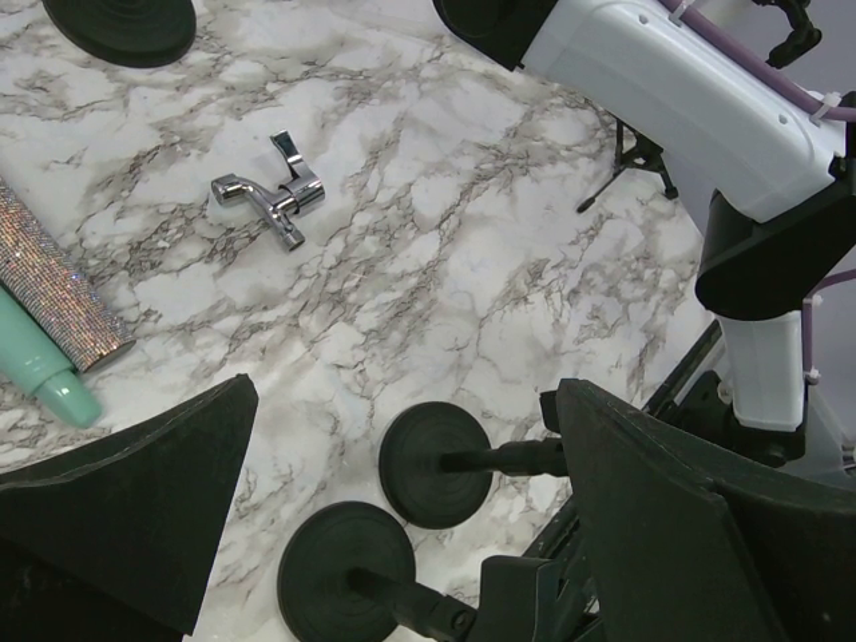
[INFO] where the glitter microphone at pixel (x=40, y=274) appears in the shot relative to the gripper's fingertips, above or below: above
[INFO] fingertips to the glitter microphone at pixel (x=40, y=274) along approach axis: 16 cm
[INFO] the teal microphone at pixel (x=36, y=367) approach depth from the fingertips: 11 cm
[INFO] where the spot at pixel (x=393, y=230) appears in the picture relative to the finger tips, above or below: above
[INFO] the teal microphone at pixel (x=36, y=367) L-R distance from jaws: 24 cm left
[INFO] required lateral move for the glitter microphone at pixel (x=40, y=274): left
